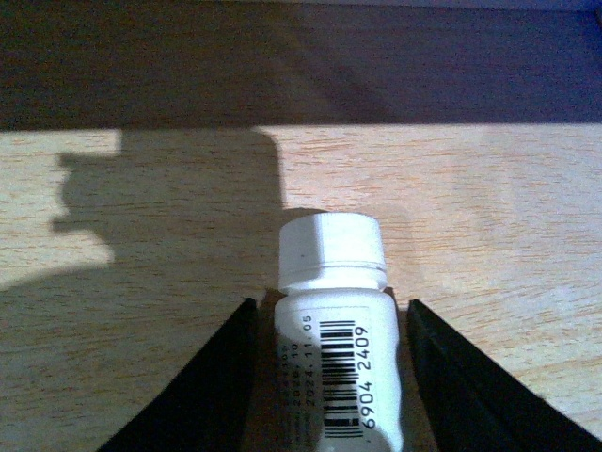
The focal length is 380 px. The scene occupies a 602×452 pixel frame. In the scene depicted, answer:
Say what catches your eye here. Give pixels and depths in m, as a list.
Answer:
- medicine bottle [338,349]: 0.083 m
- drawer [114,378]: 0.095 m

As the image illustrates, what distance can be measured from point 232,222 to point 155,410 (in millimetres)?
59

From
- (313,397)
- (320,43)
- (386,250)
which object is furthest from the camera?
(320,43)

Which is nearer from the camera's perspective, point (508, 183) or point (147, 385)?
point (147, 385)

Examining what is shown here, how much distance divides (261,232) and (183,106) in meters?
0.050

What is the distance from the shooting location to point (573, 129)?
14.2cm

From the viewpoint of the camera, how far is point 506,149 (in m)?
0.134

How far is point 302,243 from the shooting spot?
9.1 centimetres

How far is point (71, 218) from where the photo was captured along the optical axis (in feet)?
0.349

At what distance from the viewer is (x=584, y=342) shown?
0.114 m

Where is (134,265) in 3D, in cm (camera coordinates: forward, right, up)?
(10.5, -4.7, -1.0)

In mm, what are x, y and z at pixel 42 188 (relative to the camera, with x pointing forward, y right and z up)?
(108, -75, 12)

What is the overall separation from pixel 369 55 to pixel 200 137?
0.235ft

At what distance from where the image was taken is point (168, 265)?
0.106m

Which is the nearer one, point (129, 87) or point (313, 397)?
point (313, 397)

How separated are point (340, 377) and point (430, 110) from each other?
10.1cm

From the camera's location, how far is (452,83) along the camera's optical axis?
0.142m

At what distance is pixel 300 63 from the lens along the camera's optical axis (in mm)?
135
